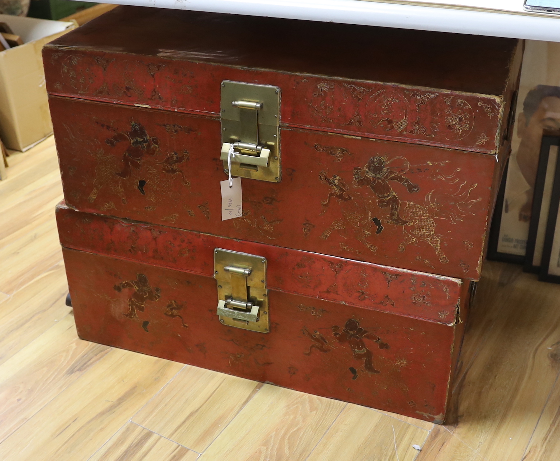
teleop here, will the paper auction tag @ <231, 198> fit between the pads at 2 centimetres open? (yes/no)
No
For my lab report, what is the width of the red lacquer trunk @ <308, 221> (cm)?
For the red lacquer trunk @ <308, 221>, the width is 69.0 centimetres.
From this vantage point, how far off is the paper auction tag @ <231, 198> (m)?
In this image, the depth of the paper auction tag @ <231, 198> is roughly 1.553 metres.
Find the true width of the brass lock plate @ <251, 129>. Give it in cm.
The real-world width of the brass lock plate @ <251, 129> is close to 8.6 centimetres.
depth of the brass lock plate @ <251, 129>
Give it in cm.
The brass lock plate @ <251, 129> sits 148.7 centimetres from the camera.
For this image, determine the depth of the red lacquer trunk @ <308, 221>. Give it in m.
The red lacquer trunk @ <308, 221> is at a depth of 1.535 metres.
